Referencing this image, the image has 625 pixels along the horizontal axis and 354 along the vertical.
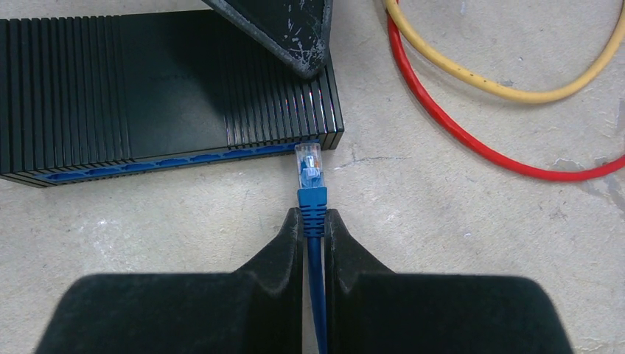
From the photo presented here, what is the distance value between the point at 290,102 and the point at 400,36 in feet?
0.276

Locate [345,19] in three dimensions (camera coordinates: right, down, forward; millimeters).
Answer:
(15, -91, 180)

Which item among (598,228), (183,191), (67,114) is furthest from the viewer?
(598,228)

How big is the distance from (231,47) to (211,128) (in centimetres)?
3.8

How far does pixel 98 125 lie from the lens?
12.8 centimetres

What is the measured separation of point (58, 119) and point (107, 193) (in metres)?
0.038

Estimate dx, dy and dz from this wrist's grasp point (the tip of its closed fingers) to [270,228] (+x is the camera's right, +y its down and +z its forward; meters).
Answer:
(-0.021, -0.003, 0.007)

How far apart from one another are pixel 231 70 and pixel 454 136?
0.121 meters

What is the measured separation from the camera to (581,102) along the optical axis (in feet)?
0.624

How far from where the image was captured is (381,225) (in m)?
0.162

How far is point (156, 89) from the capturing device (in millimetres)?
134

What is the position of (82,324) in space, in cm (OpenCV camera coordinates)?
(-2.3, 1.4, 3.1)

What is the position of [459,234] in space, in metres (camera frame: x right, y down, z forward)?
(0.074, 0.028, 0.167)

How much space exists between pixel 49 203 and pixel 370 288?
17.0 centimetres

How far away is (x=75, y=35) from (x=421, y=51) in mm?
163

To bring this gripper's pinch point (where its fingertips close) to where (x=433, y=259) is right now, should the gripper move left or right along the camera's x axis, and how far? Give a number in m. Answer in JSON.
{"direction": "right", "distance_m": 0.060}

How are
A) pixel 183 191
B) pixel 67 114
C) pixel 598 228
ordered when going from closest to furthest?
pixel 67 114 → pixel 183 191 → pixel 598 228

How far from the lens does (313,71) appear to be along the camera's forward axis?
0.133m

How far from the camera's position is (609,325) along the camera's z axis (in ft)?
0.552

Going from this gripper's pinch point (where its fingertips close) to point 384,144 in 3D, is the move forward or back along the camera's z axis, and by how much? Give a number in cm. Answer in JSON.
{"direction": "forward", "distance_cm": 2.2}

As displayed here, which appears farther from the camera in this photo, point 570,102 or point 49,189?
point 570,102

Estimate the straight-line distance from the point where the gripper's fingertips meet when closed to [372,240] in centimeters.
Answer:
3.2

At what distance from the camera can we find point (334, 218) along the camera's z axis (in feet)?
0.418

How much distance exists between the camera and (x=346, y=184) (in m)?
0.164

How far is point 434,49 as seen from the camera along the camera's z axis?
7.22 inches

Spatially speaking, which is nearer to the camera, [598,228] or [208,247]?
[208,247]

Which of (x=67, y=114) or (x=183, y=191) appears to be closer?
(x=67, y=114)
